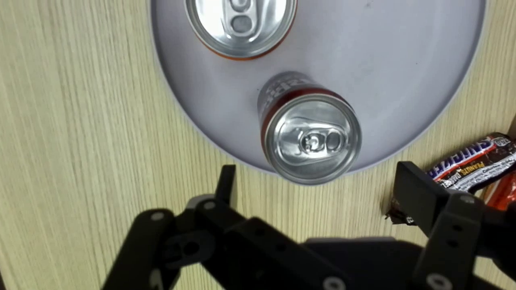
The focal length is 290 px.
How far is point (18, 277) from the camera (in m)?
0.303
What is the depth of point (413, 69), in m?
0.257
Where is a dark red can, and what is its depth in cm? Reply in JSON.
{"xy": [313, 137], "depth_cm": 16.3}
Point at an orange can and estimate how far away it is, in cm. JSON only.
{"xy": [242, 24], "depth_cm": 14.4}
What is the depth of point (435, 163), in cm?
28.7
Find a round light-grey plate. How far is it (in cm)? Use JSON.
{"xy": [383, 81], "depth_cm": 25.9}
